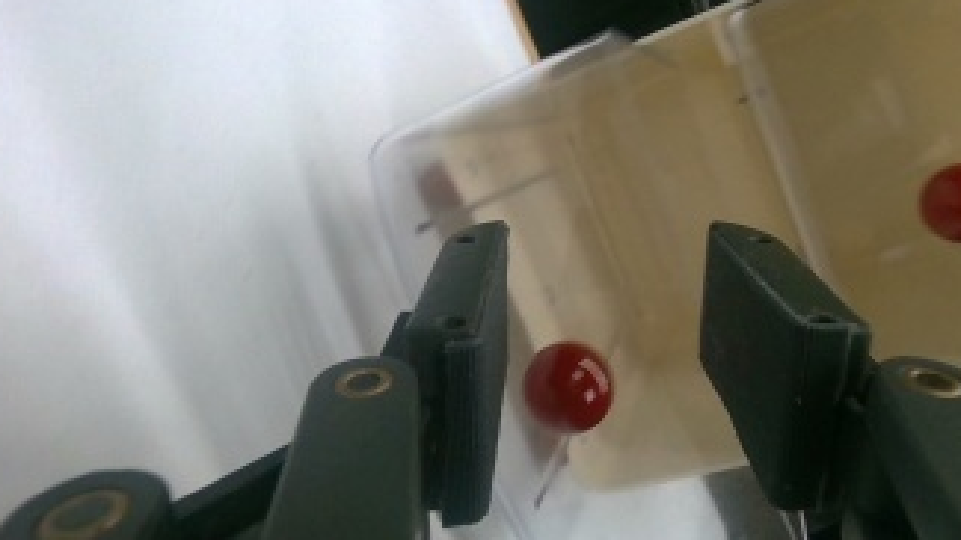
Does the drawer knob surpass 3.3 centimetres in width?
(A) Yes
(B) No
(B)
